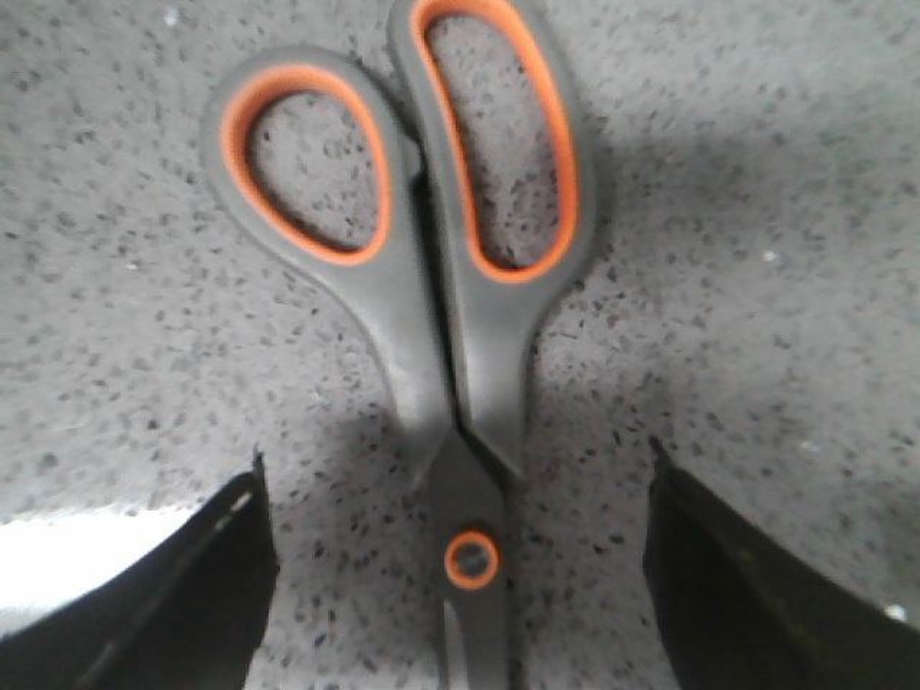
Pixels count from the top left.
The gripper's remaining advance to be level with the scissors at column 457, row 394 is 0.034 meters.
